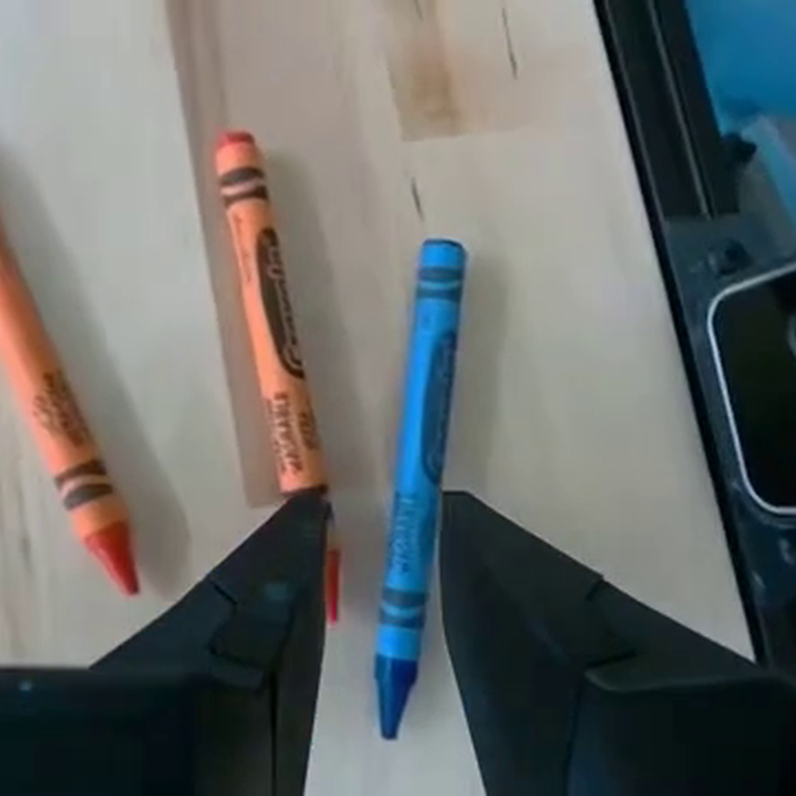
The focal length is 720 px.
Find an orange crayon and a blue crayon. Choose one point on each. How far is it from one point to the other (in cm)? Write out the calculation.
Orange crayon: pixel (273, 332), depth ≈ 13.1 cm
Blue crayon: pixel (416, 452), depth ≈ 13.2 cm
Offset in the image plane ≈ 3.4 cm
Depth offset = 13.2 - 13.1 = 0.1 cm
Total distance = √(offset in the image plane² + depth offset²) = √(3.4² + 0.1²) = 3.4 cm
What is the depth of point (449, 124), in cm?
15.0
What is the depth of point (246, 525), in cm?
13.3
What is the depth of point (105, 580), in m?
0.129
